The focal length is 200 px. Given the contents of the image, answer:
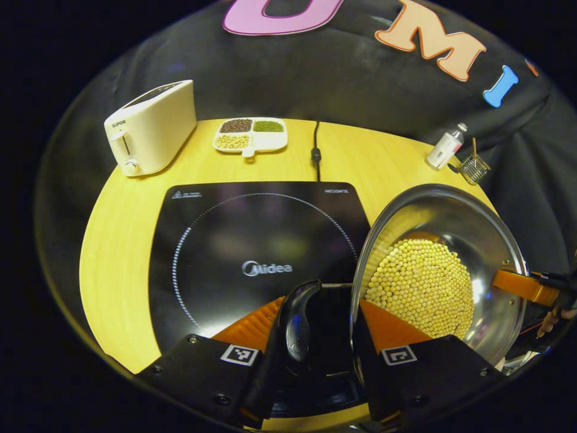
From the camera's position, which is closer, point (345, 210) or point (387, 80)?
point (345, 210)

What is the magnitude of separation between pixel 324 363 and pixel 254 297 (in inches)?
3.75

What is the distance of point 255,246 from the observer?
0.634ft

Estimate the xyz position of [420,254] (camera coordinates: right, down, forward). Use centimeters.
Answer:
(15.0, 5.1, 17.9)

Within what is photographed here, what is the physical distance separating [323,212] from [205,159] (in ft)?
0.828

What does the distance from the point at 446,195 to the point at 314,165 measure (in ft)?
0.815

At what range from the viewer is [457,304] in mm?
136

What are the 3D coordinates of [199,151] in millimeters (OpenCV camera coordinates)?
(-183, -145, 338)

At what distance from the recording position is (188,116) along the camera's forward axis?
32.4 cm

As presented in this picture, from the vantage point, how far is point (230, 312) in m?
0.149

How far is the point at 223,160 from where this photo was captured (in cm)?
33.1

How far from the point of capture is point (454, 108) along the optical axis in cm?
34.2

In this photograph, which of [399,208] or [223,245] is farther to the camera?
[223,245]

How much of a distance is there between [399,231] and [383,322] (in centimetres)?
12.3

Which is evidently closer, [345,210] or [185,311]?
[185,311]

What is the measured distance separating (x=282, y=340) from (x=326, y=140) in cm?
44.2

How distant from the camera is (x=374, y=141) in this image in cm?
45.2

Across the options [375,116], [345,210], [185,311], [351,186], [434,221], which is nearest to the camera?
[185,311]

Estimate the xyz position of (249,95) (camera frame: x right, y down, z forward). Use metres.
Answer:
(-0.114, -0.343, 0.391)

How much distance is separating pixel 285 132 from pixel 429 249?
377 mm

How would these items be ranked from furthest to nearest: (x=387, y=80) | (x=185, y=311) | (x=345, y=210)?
(x=387, y=80) > (x=345, y=210) > (x=185, y=311)

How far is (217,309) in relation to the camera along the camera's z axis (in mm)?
149

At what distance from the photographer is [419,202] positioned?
6.10 inches
